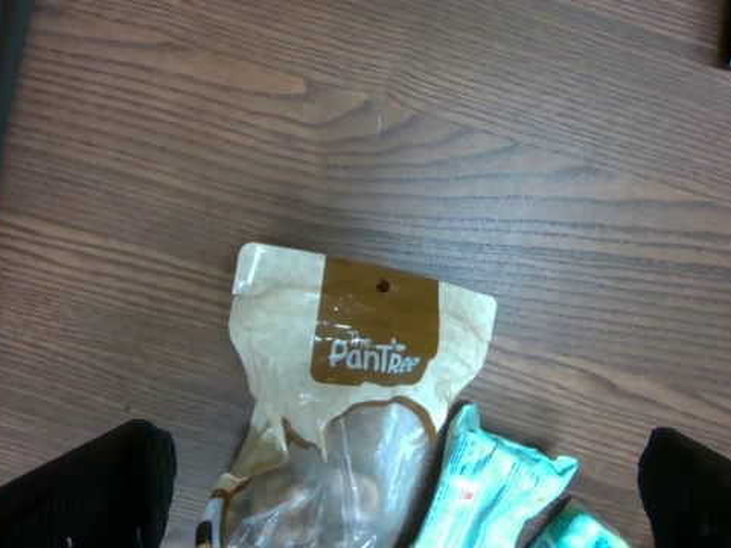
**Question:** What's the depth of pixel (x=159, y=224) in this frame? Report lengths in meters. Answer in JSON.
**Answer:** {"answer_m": 0.304}

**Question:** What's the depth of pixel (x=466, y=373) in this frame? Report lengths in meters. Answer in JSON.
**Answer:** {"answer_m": 0.295}

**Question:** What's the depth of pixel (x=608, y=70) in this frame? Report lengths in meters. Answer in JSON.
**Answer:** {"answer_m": 0.296}

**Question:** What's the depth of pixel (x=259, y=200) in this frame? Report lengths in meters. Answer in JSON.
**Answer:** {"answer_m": 0.303}

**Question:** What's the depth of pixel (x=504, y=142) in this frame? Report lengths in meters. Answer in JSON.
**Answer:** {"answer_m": 0.299}

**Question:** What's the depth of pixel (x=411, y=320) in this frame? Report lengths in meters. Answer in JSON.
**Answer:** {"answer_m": 0.267}

